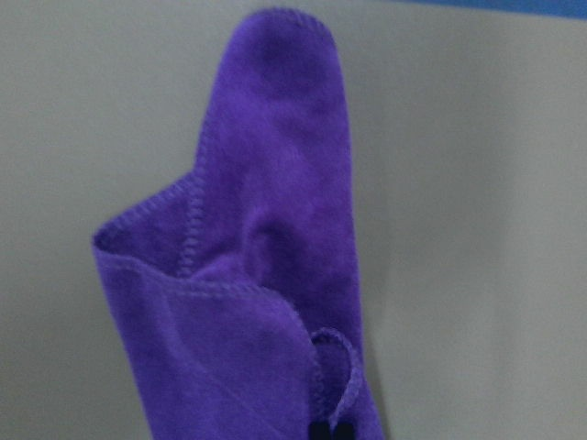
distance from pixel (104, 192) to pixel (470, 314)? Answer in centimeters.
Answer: roughly 16.1 cm
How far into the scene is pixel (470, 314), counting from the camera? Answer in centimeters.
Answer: roughly 18.1 cm
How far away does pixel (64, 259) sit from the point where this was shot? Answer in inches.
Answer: roughly 6.8 in
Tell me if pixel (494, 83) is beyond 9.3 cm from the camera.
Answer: yes
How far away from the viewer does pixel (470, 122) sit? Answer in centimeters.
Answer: roughly 17.3 cm
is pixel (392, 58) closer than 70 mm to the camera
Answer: no
